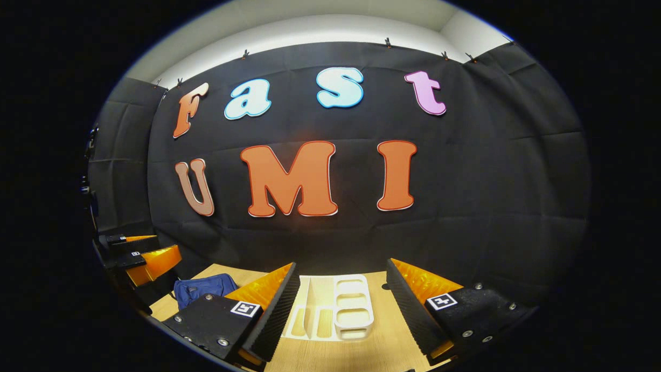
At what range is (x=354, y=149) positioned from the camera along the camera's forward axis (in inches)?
25.83

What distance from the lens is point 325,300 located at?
0.514 m

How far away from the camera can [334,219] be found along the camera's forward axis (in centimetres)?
69.5

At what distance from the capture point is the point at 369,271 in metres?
0.748

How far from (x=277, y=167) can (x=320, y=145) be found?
7.62 inches

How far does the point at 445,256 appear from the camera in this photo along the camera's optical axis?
73.0 cm

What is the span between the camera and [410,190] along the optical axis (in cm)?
69.3

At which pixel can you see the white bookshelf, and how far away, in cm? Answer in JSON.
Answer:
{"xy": [352, 309], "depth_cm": 37.9}

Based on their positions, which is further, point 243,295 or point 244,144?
point 244,144

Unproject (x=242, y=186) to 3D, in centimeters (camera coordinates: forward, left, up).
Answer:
(66.1, 37.2, 0.0)

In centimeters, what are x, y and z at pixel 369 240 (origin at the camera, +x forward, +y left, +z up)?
(71.9, -17.4, -27.6)

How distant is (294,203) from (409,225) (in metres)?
0.525

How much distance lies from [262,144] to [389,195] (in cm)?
57.0

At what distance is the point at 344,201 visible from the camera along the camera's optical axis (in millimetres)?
685

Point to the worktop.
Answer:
(333, 358)

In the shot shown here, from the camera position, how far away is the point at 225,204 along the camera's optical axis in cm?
67.0

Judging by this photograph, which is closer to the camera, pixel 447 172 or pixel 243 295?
pixel 243 295

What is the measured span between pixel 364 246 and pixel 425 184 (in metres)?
0.418
